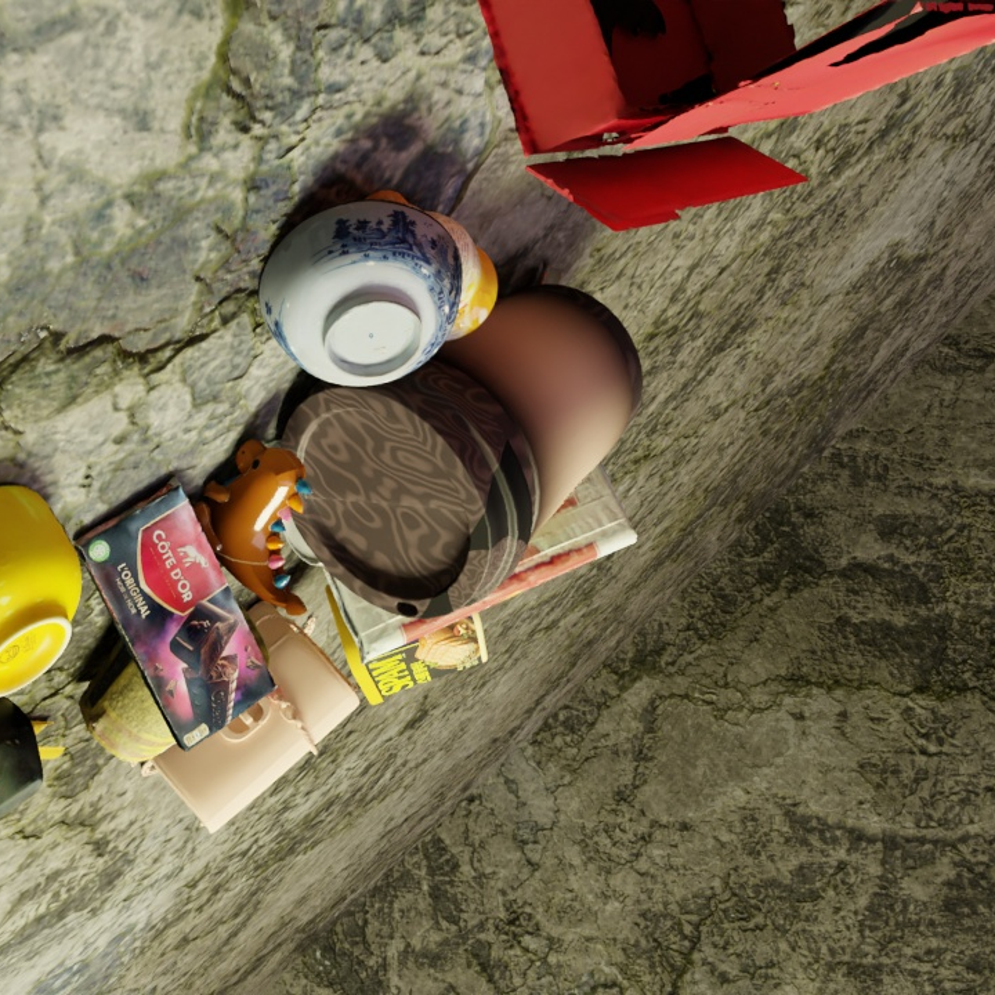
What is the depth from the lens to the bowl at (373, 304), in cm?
67.4
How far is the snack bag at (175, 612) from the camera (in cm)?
76.8
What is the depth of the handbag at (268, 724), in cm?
103.9
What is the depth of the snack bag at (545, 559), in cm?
93.5
